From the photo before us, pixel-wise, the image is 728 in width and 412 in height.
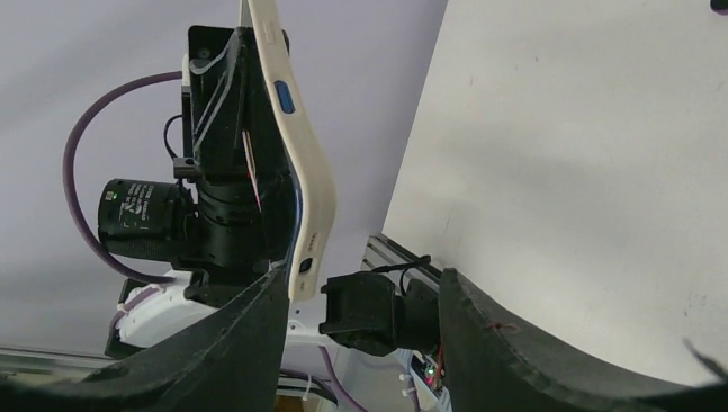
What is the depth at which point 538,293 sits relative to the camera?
447 mm

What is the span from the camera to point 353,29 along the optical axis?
78.1 centimetres

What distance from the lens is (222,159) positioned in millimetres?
285

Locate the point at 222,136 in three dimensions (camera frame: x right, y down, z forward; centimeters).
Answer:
(-8.0, -3.9, 27.6)

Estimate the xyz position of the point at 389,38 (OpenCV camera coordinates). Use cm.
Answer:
(4.3, -27.2, 79.9)

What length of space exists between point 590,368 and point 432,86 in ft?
2.391

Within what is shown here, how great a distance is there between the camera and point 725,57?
1.099 ft

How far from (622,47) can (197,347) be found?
455 mm

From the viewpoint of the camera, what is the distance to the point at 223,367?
0.081 m

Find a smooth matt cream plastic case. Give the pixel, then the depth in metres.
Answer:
(305, 170), 0.168 metres

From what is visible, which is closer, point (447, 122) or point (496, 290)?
point (496, 290)

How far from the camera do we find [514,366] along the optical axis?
7.6 centimetres

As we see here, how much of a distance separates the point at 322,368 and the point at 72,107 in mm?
574

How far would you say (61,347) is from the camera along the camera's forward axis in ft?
2.434

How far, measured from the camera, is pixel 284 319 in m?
0.135

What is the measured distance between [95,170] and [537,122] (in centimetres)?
61.4

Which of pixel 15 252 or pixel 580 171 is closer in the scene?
pixel 580 171

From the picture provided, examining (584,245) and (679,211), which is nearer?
(679,211)
